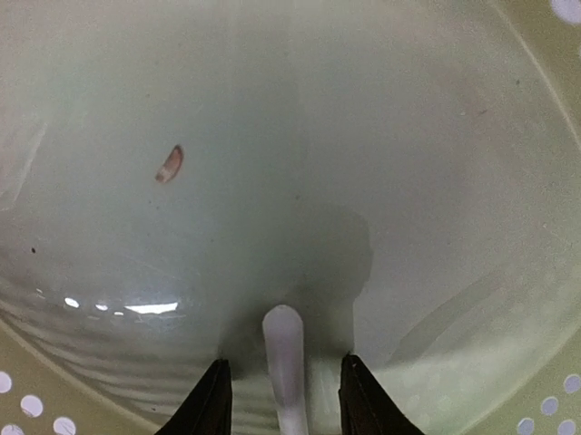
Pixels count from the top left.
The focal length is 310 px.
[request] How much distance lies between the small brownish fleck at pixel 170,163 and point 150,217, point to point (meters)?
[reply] Close to 0.015 meters.
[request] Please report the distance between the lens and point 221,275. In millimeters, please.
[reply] Somewhere near 79 millimeters.
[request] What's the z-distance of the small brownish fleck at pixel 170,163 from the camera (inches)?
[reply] I'd estimate 2.7 inches.
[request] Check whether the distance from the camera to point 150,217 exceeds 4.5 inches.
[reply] no
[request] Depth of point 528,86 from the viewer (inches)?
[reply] About 2.5 inches from the camera.
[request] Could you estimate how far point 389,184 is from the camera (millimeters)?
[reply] 72 millimeters or so.
